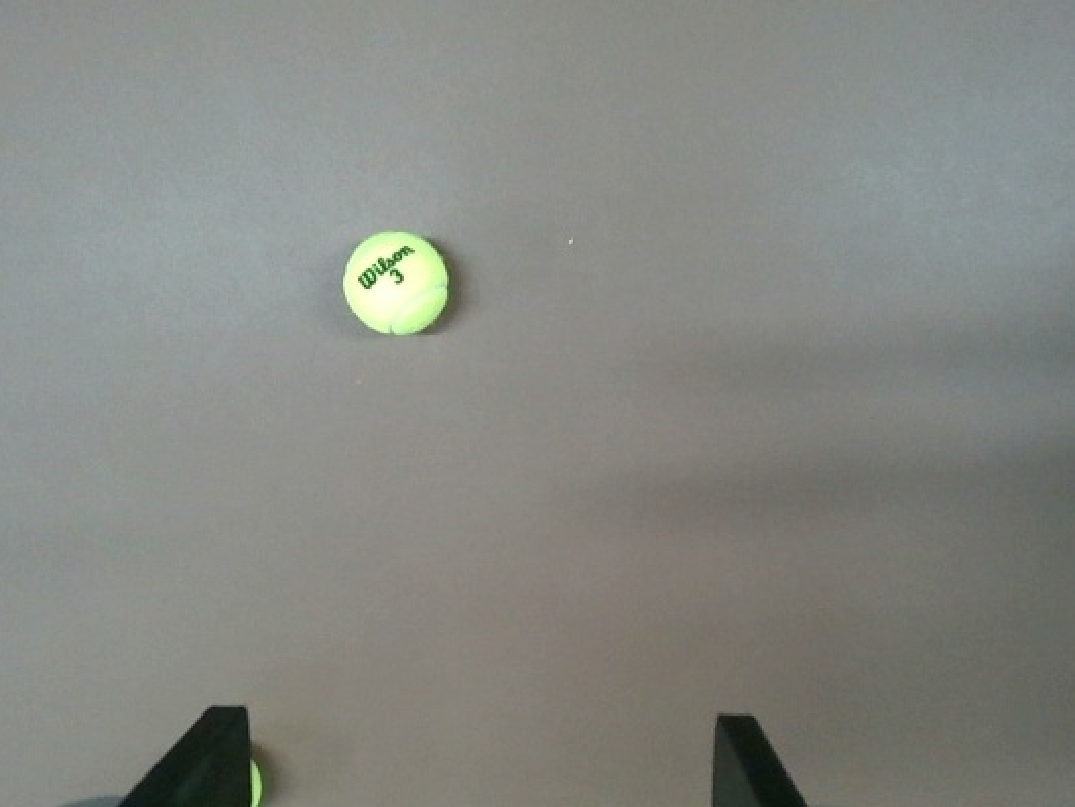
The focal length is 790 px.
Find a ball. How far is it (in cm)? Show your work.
Pixel: (397, 279)
Edge pixels: (344, 283), (448, 283)
Size in the image = 448 - 344 = 104 px
True size ≈ 6.8 cm
Distance from the camera = focal length · true size / size in the image = 790 · 6.8 / 104 = 51.7 cm
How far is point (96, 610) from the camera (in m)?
0.619
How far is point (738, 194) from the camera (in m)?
0.546
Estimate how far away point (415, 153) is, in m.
0.542
